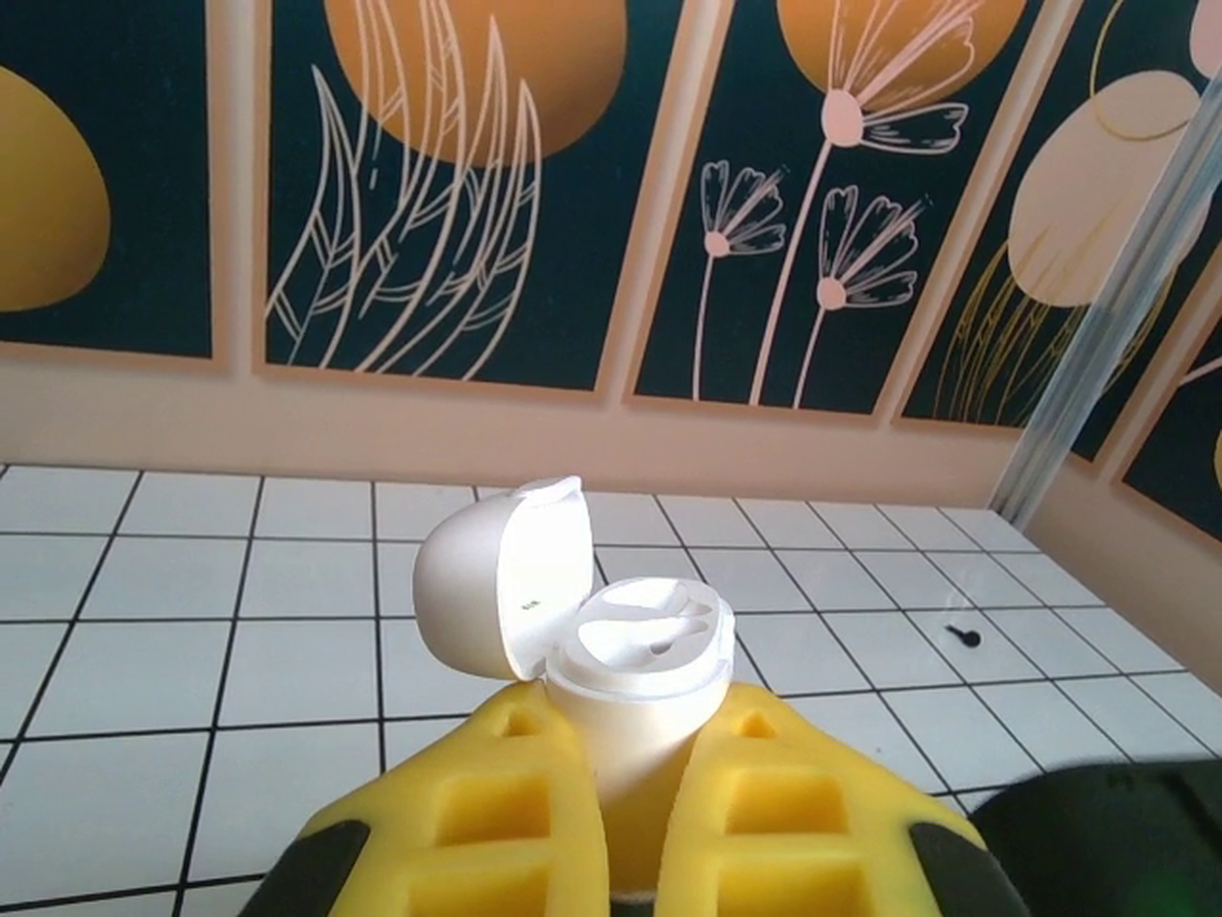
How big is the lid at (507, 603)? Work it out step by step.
Real size ≈ 2.1 cm
Edge pixels: (492, 497), (518, 679)
Apparent size = sqrt((518 - 492)^2 + (679 - 497)^2) = 184 px
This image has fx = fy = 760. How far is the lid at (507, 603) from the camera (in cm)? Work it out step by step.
Depth = focal length * real size / apparent size = 760 * 2.1 / 184 = 8.7 cm
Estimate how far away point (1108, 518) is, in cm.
91.4
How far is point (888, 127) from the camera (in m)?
0.718
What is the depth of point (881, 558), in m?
0.827
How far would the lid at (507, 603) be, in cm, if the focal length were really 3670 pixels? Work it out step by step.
Depth = focal length * real size / apparent size = 3670 * 2.1 / 184 = 41.9 cm
